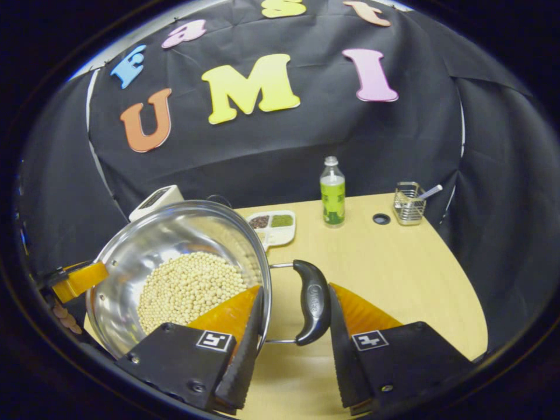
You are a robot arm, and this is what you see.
Depth of the spot at pixel (277, 171) from the viewer?

~728 mm

Can you tell how far the spot at pixel (312, 259) is from the camera?

~433 mm

I'm wondering how far the spot at pixel (409, 130) is from the spot at pixel (277, 171).

~588 mm

How far into the scene is the spot at pixel (392, 228), counting from the camera?

~456 mm

Report the point-to-point distance between the spot at pixel (361, 96) and the spot at pixel (302, 253).

~647 mm

please estimate depth for the spot at pixel (426, 132)

~548 mm

Does the spot at pixel (302, 253) or the spot at pixel (409, 130) sit farther from the camera?

the spot at pixel (409, 130)

How much distance separates the camera from the spot at pixel (361, 96)?

~521 mm

